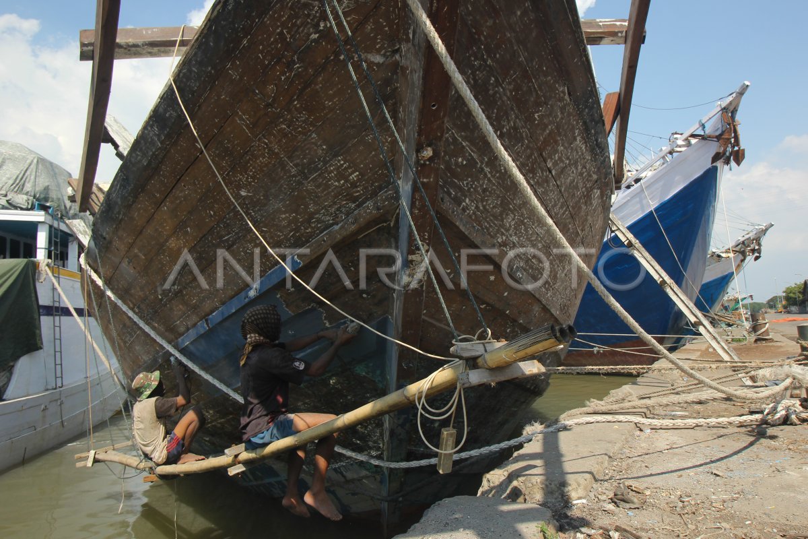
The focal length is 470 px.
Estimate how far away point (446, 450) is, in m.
2.15
